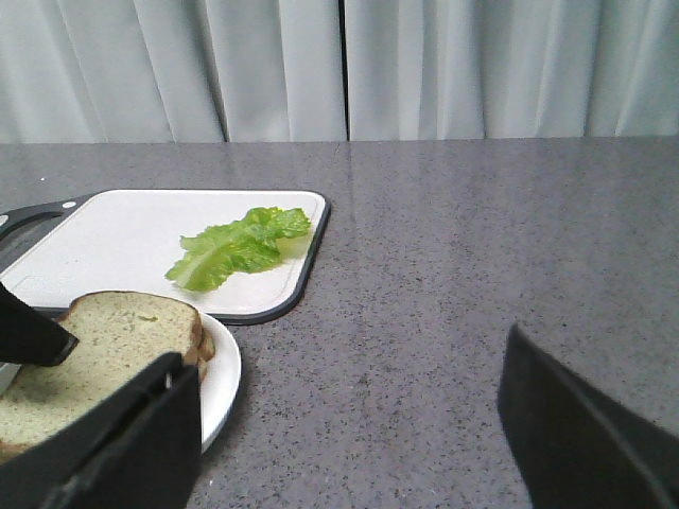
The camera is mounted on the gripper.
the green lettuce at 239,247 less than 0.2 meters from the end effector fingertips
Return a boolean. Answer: False
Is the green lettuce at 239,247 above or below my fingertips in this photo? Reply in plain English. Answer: In the photo, the green lettuce at 239,247 is above the fingertips.
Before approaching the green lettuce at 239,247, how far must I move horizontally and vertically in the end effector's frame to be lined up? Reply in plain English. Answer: The sideways and vertical offset from the gripper's axis to the green lettuce at 239,247 is 10.1 centimeters left and 11.3 centimeters down.
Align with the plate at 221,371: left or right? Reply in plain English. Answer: The side of the gripper that the plate at 221,371 is on is the left.
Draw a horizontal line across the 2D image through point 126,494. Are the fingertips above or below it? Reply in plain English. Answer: The fingertips appear above point 126,494 in the 2D image.
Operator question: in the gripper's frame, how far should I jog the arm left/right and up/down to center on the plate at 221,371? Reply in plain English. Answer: To center the plate at 221,371 on the tool axis, the gripper moves 8.7 centimeters left and 14.6 centimeters down.
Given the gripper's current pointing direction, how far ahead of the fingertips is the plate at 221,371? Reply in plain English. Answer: Measured along the approach axis, the fingertips are short of the plate at 221,371 by 21.8 centimeters.
